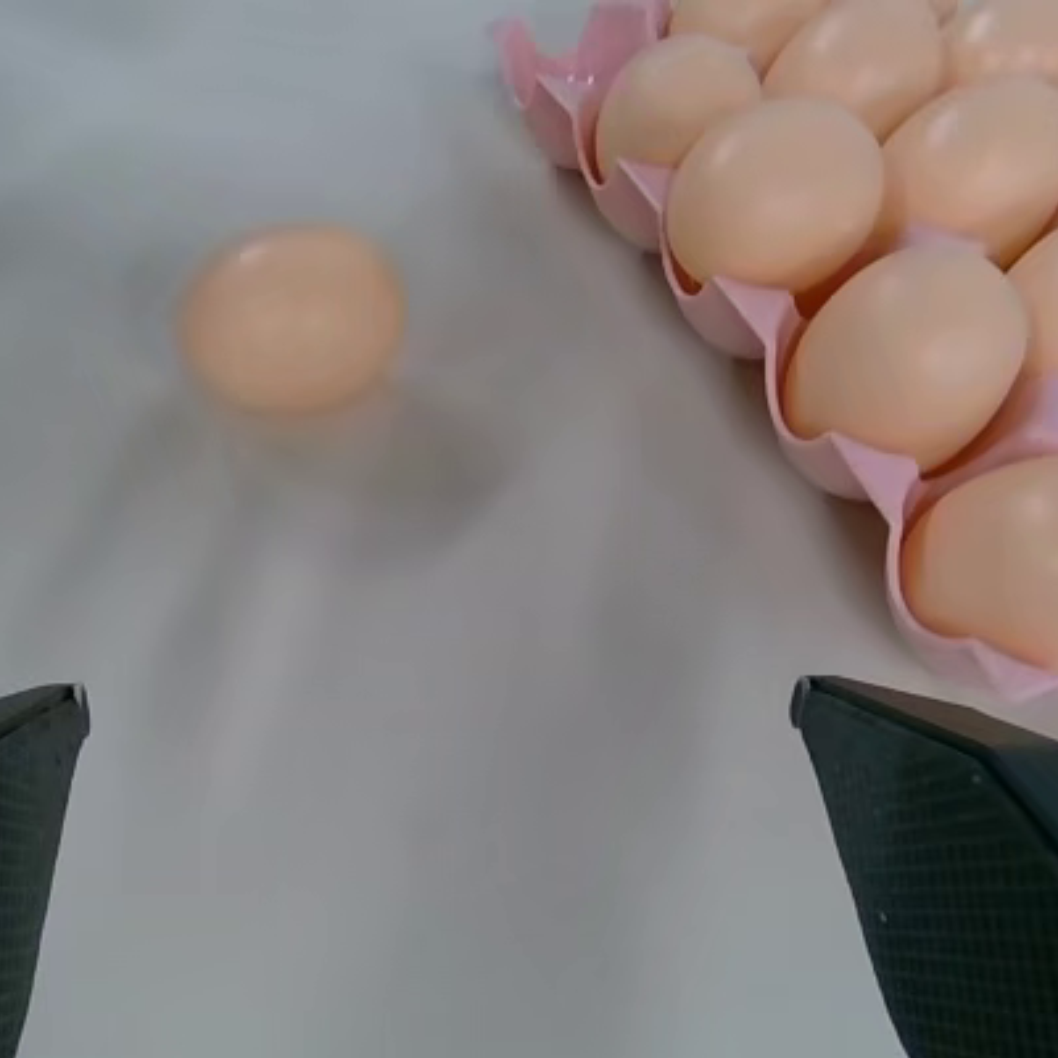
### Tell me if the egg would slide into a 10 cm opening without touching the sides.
yes

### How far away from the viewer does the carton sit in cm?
20.1

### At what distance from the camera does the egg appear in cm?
22.1

